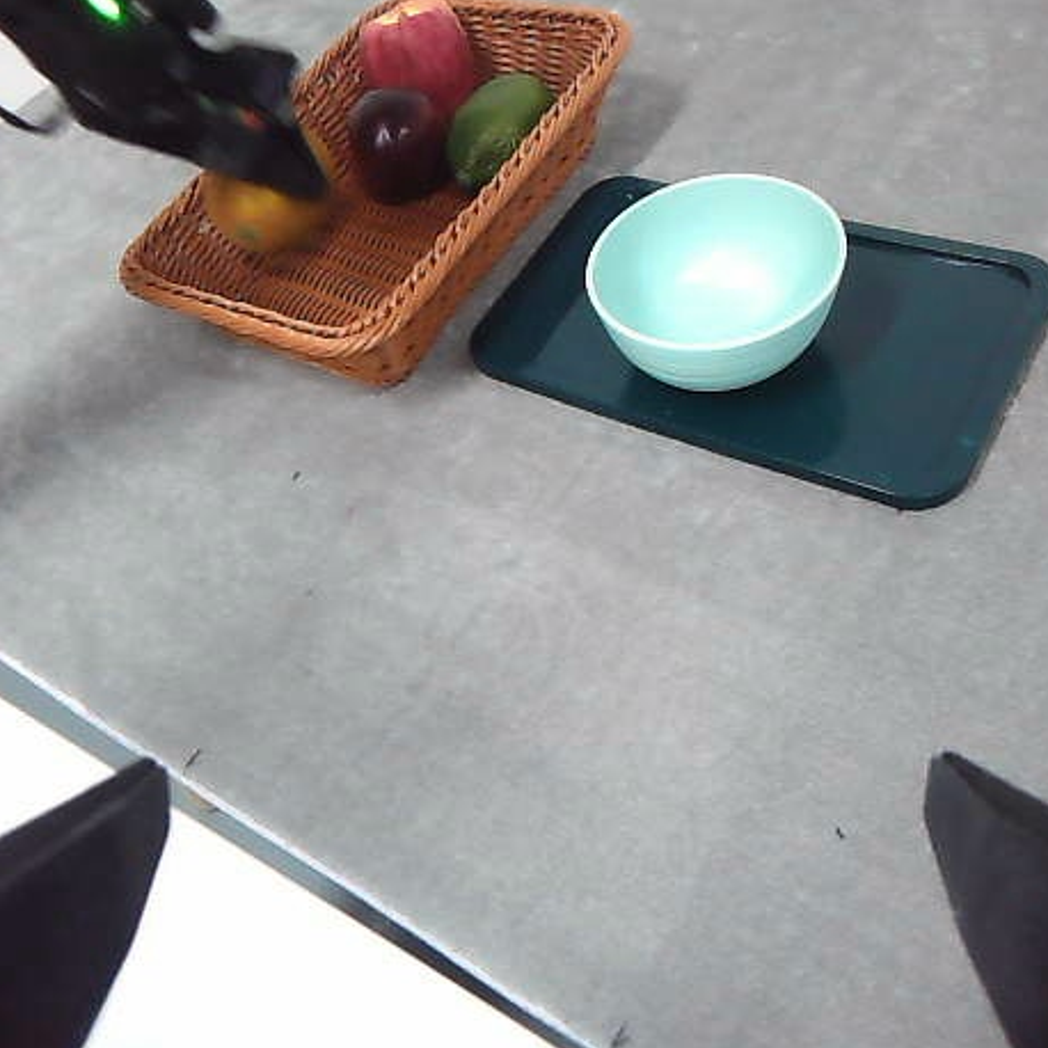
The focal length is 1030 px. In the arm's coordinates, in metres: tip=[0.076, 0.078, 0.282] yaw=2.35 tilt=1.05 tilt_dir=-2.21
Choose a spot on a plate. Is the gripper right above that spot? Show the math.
Plate: at (918, 385)
Spot straight below the gripper: below the picture
Error right in the picture ≈ 0.113 m
Error up in the picture ≈ 0.305 m
Picture right, in the arm's axes = (cos(yaw), sin(yaw)) = (cos(2.35), sin(2.35)) = (-0.703, 0.711)
Picture up, in the arm's axes = (-sin(yaw), cos(yaw)) = (-0.711, -0.703)
Move = error right × picture right + error up × picture up = 0.113 × (-0.703, 0.711) + 0.305 × (-0.711, -0.703) = (-0.296, -0.134) m
New position = tip + move = (0.076, 0.078) + (-0.296, -0.134) = (-0.220, -0.056) m
Length of the move = √((-0.296)² + (-0.134)²) = 0.325 m
Lined up (within 0.02 m)? 0.325 ≥ 0.02, so no
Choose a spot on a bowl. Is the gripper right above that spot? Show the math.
Bowl: at (719, 275)
Spot straight below the gripper: below the picture
Error right in the picture ≈ 0.029 m
Error up in the picture ≈ 0.380 m
Picture right, in the arm's axes = (cos(yaw), sin(yaw)) = (cos(2.35), sin(2.35)) = (-0.703, 0.711)
Picture up, in the arm's axes = (-sin(yaw), cos(yaw)) = (-0.711, -0.703)
Move = error right × picture right + error up × picture up = 0.029 × (-0.703, 0.711) + 0.380 × (-0.711, -0.703) = (-0.291, -0.247) m
New position = tip + move = (0.076, 0.078) + (-0.291, -0.247) = (-0.215, -0.169) m
Length of the move = √((-0.291)² + (-0.247)²) = 0.382 m
Lined up (within 0.02 m)? 0.382 ≥ 0.02, so no
